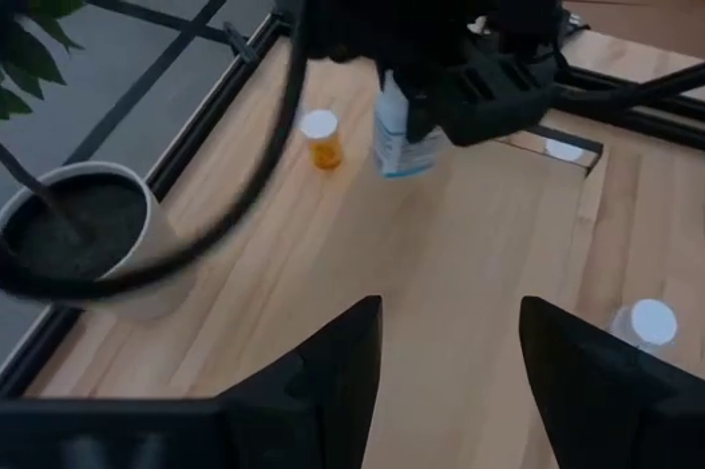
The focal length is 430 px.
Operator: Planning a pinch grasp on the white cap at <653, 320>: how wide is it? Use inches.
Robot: About 1.6 in
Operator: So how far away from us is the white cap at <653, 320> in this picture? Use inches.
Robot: About 15.8 in
